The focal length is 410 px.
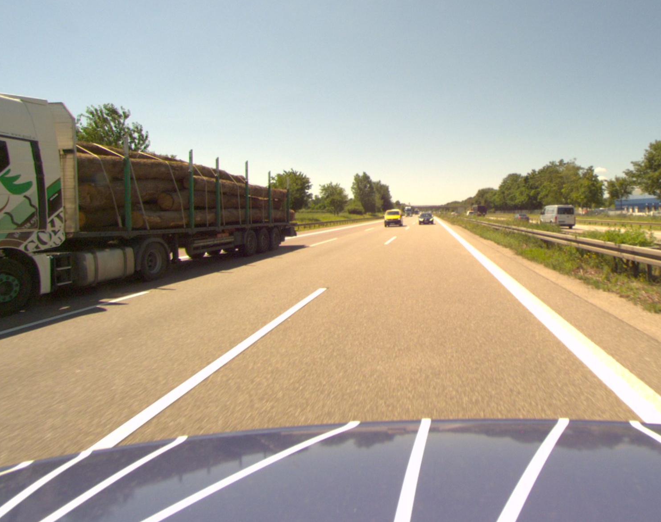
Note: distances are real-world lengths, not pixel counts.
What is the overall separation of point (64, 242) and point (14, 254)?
99 centimetres

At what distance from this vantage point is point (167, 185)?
13.1 meters

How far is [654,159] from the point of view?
163ft

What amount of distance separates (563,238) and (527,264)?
4.50 ft

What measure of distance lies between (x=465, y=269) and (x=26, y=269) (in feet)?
30.1

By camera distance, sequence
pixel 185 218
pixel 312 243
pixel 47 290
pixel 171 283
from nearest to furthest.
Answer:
pixel 47 290 → pixel 171 283 → pixel 185 218 → pixel 312 243

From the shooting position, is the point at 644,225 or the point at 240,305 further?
the point at 644,225

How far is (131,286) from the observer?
39.0 ft

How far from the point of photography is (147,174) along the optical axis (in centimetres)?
1201

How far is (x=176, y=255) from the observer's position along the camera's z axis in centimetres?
1330

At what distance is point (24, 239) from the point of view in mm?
8558

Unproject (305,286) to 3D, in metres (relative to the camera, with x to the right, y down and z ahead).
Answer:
(-0.44, 0.56, 10.09)

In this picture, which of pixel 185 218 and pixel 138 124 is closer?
pixel 185 218

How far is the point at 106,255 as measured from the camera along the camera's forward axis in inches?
414

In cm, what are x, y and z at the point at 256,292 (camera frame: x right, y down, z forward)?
(-144, 64, 964)

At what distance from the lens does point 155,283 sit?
38.5ft

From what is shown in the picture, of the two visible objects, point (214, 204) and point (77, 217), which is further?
point (214, 204)

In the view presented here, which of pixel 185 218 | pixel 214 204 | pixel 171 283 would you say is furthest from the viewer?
pixel 214 204

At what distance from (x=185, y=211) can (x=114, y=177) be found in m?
2.32

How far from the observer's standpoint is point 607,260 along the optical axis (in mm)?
8626

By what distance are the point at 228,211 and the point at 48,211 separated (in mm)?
7554

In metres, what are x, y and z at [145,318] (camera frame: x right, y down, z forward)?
(-2.94, 0.91, 7.97)

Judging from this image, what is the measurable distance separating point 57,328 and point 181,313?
1686mm
